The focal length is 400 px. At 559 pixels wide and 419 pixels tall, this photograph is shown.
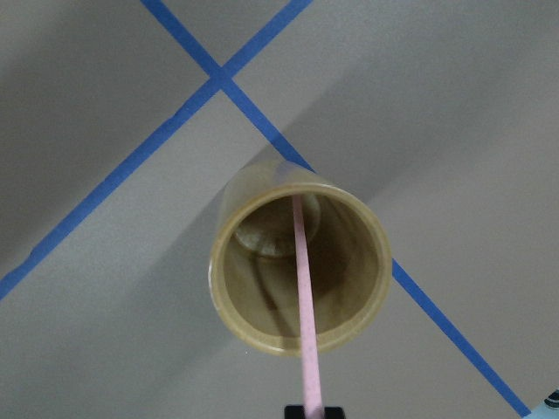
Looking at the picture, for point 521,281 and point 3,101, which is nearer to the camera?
point 3,101

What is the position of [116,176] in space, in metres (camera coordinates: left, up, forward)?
(0.116, 0.022, 0.285)

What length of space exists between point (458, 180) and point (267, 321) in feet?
0.666

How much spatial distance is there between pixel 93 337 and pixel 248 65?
0.768 ft

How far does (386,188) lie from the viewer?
312 millimetres

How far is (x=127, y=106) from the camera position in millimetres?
276

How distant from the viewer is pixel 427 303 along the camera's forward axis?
0.338 metres

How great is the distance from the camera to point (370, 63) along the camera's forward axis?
11.41 inches

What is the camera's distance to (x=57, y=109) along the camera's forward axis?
0.271 meters

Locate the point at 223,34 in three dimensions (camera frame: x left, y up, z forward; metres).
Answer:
(0.039, 0.118, 0.273)

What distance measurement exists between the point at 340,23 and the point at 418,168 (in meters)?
0.122

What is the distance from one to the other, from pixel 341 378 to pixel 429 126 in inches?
8.64

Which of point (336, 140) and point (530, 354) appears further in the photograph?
point (530, 354)

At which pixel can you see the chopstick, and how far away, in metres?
(303,296), 0.180 metres

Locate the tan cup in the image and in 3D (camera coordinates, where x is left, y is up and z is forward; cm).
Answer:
(249,305), at (1.6, -5.0, 20.8)

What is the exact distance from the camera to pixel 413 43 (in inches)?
11.44

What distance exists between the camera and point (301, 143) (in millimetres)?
296

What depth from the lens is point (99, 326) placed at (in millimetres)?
307

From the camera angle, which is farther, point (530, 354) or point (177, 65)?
point (530, 354)
